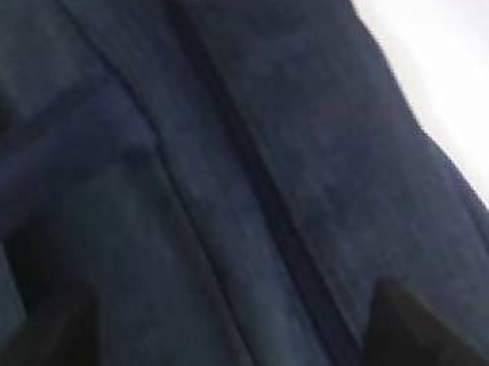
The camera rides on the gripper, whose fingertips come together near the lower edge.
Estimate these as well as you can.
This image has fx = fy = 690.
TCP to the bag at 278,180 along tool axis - 2.0 inches
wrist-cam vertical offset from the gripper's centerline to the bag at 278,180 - Up by 0.4 inches
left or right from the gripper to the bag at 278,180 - Right
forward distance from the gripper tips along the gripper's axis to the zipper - 1.4 inches
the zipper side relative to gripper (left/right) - Right
